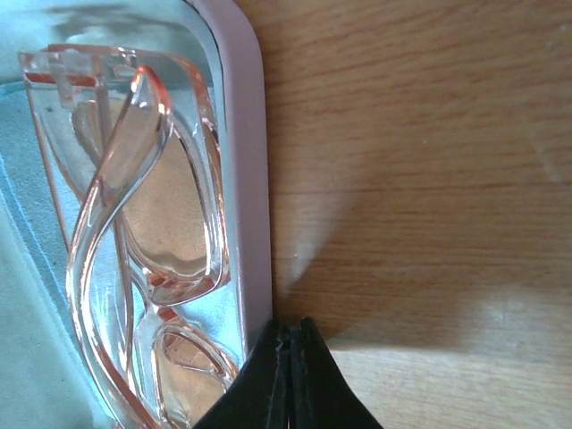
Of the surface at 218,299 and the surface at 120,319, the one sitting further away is the surface at 120,319.
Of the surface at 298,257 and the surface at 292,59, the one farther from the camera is the surface at 298,257.
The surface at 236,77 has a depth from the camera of 6.3 centimeters.
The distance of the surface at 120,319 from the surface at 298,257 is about 7.1 centimeters.
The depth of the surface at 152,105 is 7.5 centimeters.
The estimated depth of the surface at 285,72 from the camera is 6.6 centimeters.
